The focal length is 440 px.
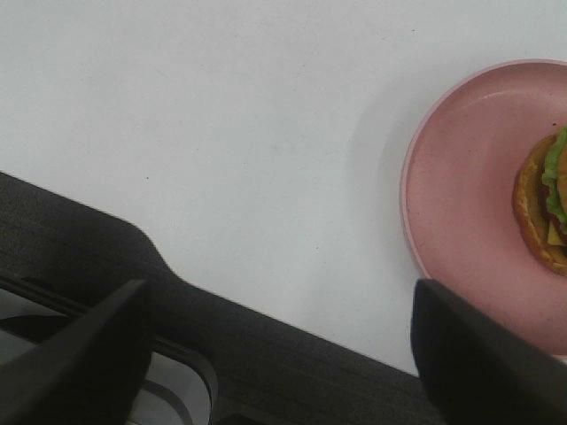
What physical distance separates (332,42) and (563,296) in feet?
0.811

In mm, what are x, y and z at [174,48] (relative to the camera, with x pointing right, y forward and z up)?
(-83, 341, 113)

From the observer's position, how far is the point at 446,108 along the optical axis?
320 mm

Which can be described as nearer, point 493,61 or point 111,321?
point 111,321

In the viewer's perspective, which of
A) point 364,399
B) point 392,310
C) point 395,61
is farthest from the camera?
point 364,399

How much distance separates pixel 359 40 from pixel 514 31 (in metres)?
0.124

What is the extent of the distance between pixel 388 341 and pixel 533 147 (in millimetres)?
175

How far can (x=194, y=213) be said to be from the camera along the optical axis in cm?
31.9

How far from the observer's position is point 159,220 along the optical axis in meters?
0.318

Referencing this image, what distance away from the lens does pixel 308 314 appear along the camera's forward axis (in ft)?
1.011

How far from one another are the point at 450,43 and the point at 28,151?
12.94 inches

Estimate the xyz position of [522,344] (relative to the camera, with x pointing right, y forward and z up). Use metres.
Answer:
(0.046, 0.087, -0.029)

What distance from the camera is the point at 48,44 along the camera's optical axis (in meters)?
0.338

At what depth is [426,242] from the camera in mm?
313

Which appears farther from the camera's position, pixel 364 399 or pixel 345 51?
pixel 364 399

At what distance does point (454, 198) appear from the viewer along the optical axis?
31.9 cm

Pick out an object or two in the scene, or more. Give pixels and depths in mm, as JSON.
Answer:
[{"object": "pink plate", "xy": [461, 195], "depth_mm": 319}, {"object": "burger", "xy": [547, 205], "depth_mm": 268}]

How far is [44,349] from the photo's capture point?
81 mm
